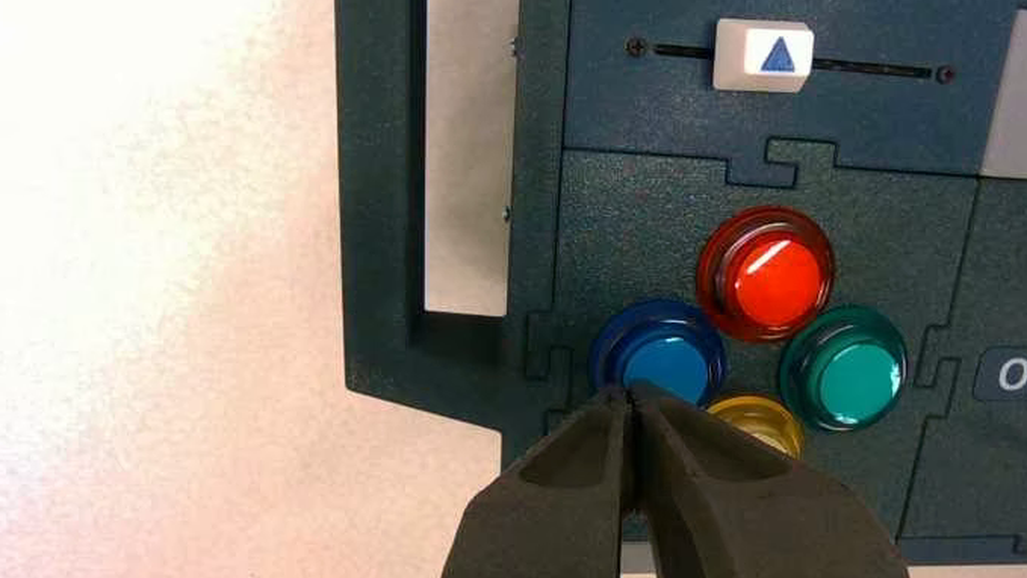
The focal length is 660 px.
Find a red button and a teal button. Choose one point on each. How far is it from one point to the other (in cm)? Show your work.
Red button: pixel (767, 276), depth ≈ 14.8 cm
Teal button: pixel (847, 369), depth ≈ 15.6 cm
Gap in the image plane ≈ 3.1 cm
Depth gap = 15.6 - 14.8 = 0.8 cm
Distance = √(gap in the image plane² + depth gap²) = √(3.1² + 0.8²) = 3.2 cm
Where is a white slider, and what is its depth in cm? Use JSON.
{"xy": [764, 52], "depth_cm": 12.8}
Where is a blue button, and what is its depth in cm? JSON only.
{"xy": [663, 363], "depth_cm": 14.9}
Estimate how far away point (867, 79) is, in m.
0.146
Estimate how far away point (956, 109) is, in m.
0.150
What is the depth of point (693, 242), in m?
0.151
